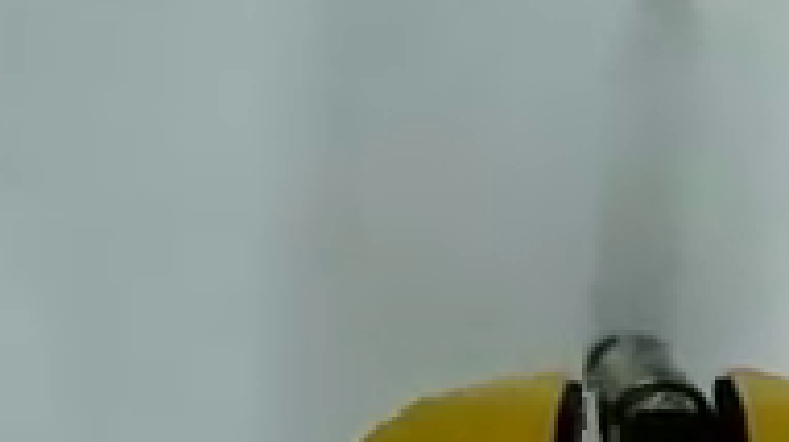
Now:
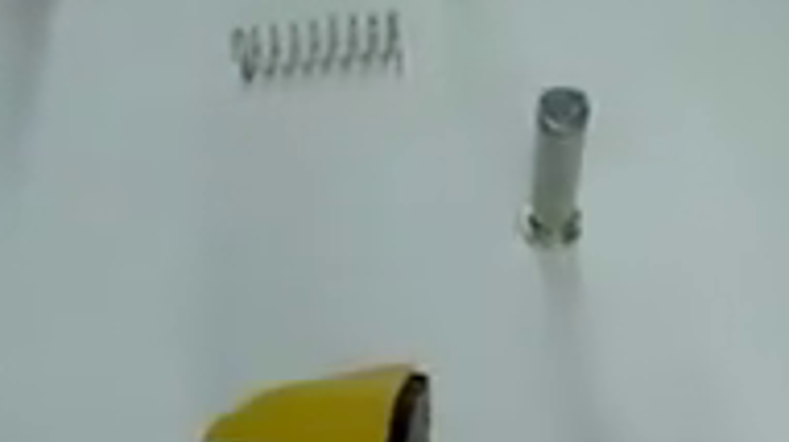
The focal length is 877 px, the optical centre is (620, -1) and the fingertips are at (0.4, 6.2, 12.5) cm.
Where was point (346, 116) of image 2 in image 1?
out of view
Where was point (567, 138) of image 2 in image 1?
out of view
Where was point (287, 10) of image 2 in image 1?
out of view
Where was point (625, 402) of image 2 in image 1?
[701, 148]
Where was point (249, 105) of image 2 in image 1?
out of view
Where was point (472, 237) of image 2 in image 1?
out of view
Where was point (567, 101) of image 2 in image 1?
out of view
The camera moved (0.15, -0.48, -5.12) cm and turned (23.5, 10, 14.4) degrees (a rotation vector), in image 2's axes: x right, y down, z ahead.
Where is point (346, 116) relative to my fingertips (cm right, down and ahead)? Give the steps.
In image 1: out of view, so can't triangulate
Estimated depth ≈ 24.9 cm
Right of the camera ≈ -8.1 cm
Down from the camera ≈ 3.5 cm
From the fingertips = (right, down, depth) − fingertips = (-8.1, 3.5, 24.9) − (0.4, 6.2, 12.5) = (-8.5, -2.7, 12.4) cm
If I closed now, would that point be between the fingertips? no
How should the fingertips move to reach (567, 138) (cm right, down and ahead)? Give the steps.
In image 1: out of view, so can't triangulate
Estimated depth ≈ 19.2 cm
Right of the camera = (x − centre x) × depth ÷ focal length = (567 − 620) × 19.2 ÷ 877 = -1.2 cm
Down from the camera = (y − centre y) × depth ÷ focal length = (138 − (-1)) × 19.2 ÷ 877 = 3.0 cm
From the fingertips = (right, down, depth) − fingertips = (-1.2, 3.0, 19.2) − (0.4, 6.2, 12.5) = (-1.6, -3.2, 6.7) cm
If I closed now, would that point be between the fingertips? no
